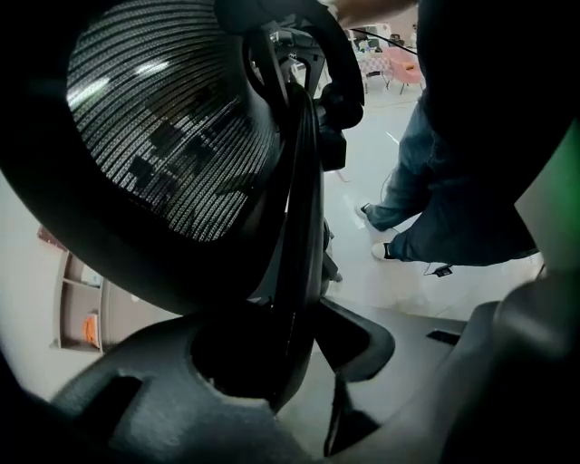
Query: Say the depth of the spot at <407, 302>. A rough figure will do. Don't use digits.
Result: sixty-nine centimetres
Query: Please report the distance between the lens and the spot at <343, 250>. A rough figure will do. Don't use digits.
Result: one hundred centimetres
Query: How far are the spot at <335, 191> and the spot at <371, 222> from each other? A rough figure will do. Don't use digits.
Result: forty-four centimetres
Query: Distance, the spot at <339, 217> to the spot at <350, 244>? A rough figure will do. Don't use digits.
Result: twenty-five centimetres
